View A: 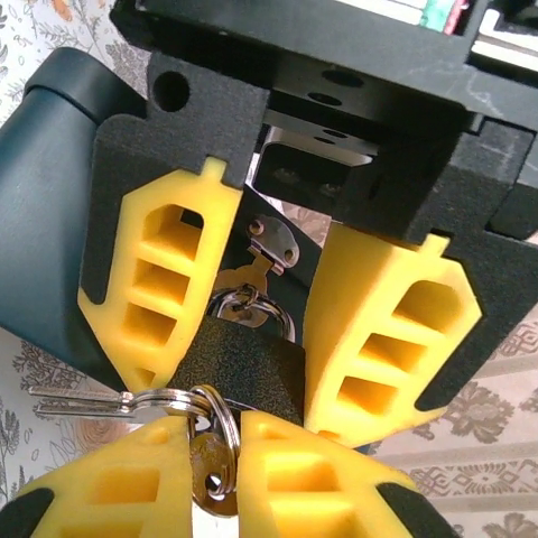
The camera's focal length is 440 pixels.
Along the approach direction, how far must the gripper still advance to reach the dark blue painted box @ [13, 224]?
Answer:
~3 cm
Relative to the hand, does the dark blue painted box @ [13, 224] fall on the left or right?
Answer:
left
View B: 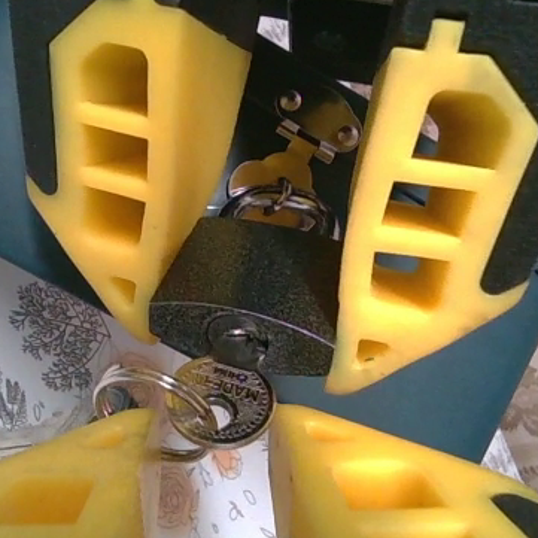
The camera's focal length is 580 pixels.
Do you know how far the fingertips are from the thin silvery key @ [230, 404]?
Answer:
~1 cm
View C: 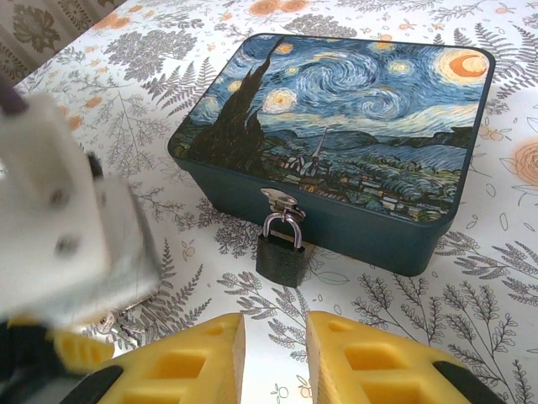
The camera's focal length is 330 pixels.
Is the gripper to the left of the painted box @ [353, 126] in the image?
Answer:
yes
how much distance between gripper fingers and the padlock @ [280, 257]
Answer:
~11 cm
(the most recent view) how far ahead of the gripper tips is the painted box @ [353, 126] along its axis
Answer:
~11 cm
